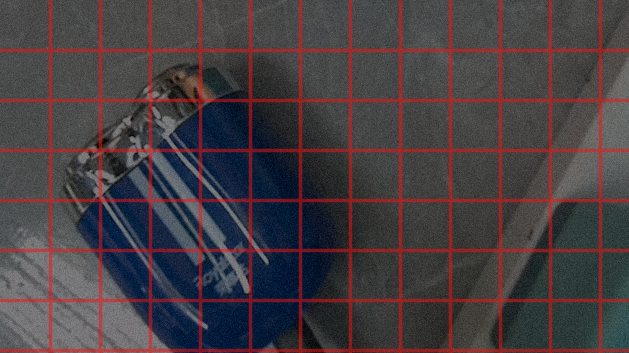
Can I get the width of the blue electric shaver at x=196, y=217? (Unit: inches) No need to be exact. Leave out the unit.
2

